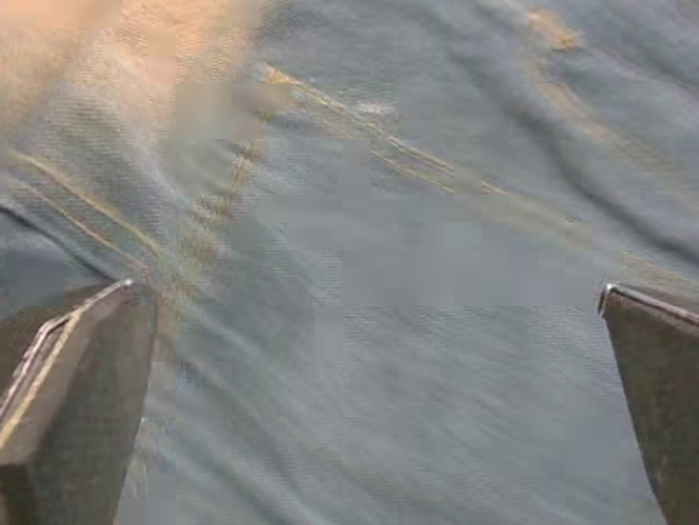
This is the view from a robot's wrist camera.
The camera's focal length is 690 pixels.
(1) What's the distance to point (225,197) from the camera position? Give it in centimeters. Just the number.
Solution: 27.1
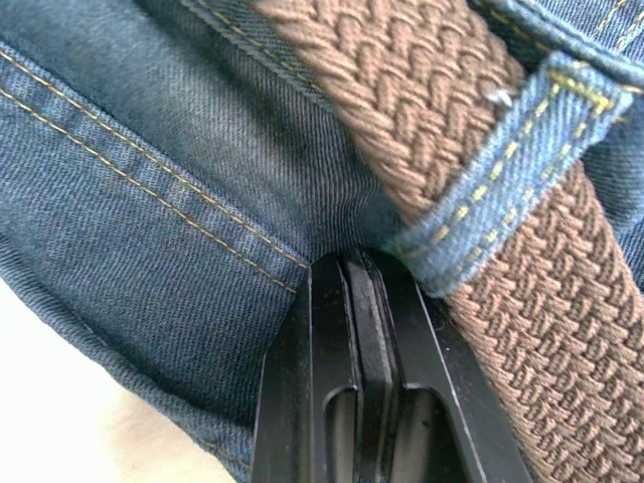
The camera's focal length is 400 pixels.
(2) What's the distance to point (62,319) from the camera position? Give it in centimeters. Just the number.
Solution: 8.3
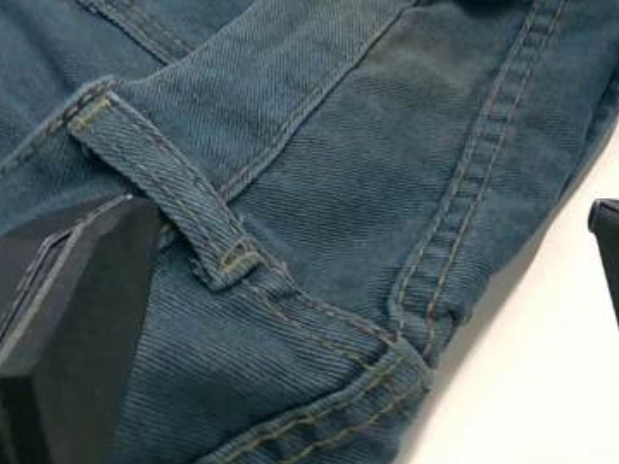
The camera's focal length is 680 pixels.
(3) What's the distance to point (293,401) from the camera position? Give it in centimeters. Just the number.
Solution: 14.4
